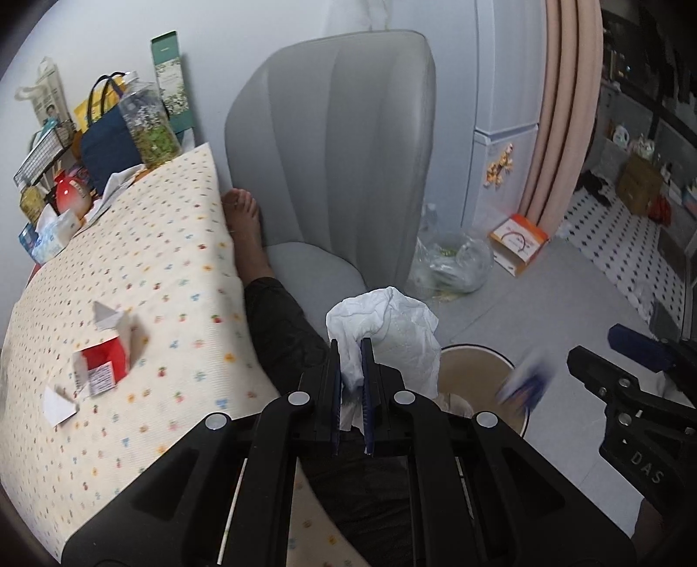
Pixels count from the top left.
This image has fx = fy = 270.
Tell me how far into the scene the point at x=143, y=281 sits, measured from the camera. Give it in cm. Around 20.0 centimetres.
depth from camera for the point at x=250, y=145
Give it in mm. I'd say 505 millimetres.
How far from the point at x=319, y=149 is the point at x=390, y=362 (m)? I'd say 0.459 metres.
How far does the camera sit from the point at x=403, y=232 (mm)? Close to 350 millimetres.
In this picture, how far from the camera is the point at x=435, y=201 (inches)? Estimated at 41.1 inches.
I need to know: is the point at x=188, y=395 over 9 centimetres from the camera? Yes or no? Yes
